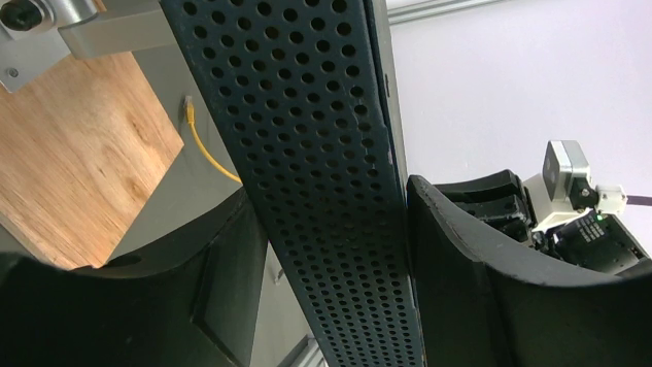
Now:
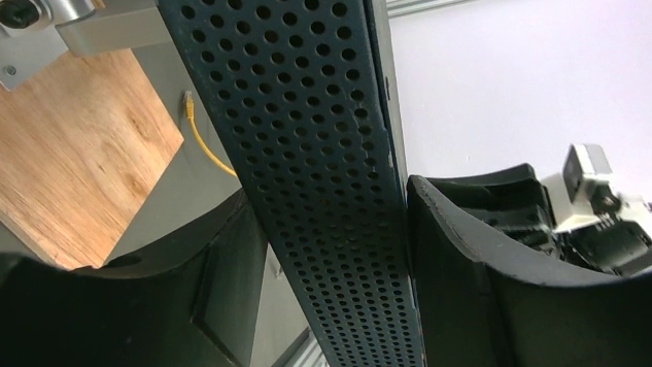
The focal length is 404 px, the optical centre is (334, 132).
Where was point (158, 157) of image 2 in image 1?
[158, 161]
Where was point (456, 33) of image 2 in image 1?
[456, 40]
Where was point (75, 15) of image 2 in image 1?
[78, 18]
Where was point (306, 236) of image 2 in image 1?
[306, 234]
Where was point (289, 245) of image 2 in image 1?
[289, 244]
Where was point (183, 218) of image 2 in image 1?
[183, 222]
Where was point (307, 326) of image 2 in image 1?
[307, 331]
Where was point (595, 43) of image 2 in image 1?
[594, 51]
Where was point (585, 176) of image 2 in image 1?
moved
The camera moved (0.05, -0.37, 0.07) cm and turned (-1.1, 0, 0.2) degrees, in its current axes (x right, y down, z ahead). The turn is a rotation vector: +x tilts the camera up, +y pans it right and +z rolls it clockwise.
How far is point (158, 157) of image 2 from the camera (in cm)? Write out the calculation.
Match in image 1: (158, 161)
Lens distortion: small
Corrected for the turn = (158, 161) rotated by (1.1, 0, -0.2) degrees = (158, 154)
Parallax in y = 154 − 157 = -3 px, too small to triangulate
Estimated depth ≈ 47.7 cm
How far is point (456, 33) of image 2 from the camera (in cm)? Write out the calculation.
Match in image 1: (456, 40)
Lens distortion: small
Corrected for the turn = (456, 40) rotated by (1.1, 0, -0.2) degrees = (456, 31)
Parallax in y = 31 − 33 = -2 px, too small to triangulate
Estimated depth ≈ 93.5 cm
